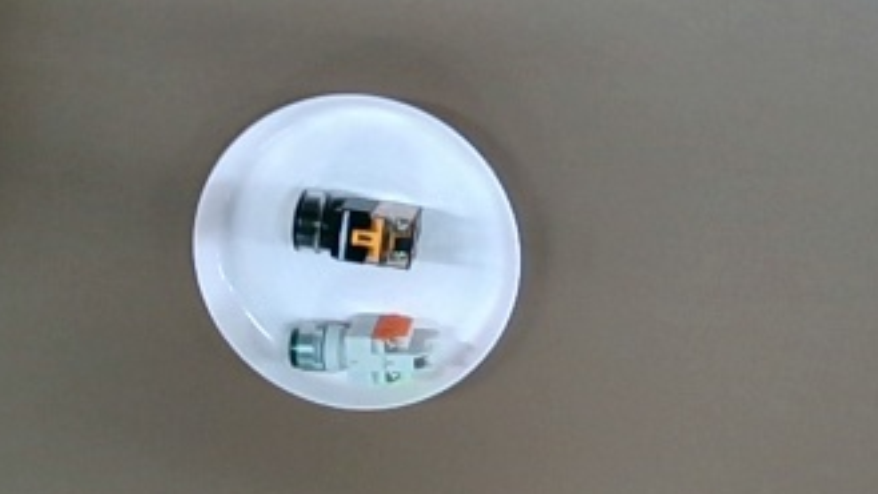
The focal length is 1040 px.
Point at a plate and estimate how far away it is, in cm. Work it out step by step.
Location: (361, 145)
Edge pixels: (193, 252), (519, 252)
Span in pixels = 519 - 193 = 326 px
Actual span: about 18.5 cm
Depth = focal length * actual span / span in pixels = 1040 * 18.5 / 326 = 59.0 cm
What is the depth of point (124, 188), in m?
0.592
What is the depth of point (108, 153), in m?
0.588
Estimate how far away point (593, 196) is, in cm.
58.0
